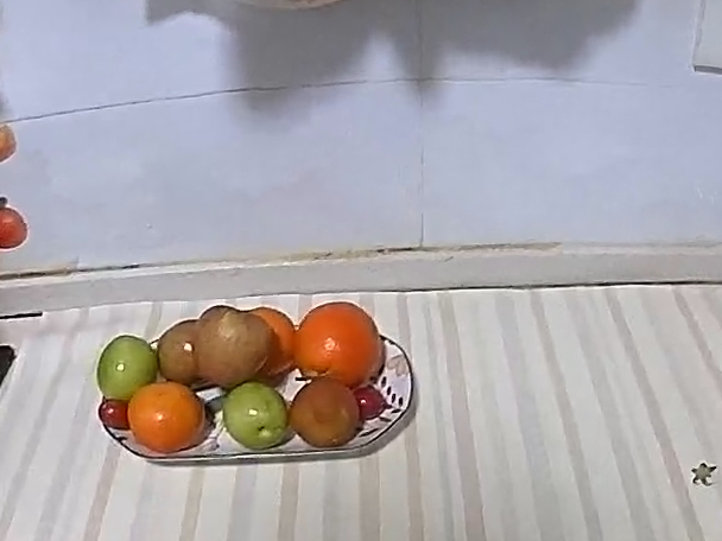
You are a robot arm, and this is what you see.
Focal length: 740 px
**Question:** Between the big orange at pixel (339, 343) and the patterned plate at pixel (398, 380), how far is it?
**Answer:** 0.071m

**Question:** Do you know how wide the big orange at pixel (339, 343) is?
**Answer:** The big orange at pixel (339, 343): about 0.072m.

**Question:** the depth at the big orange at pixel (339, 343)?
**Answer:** Its depth is about 0.612m.

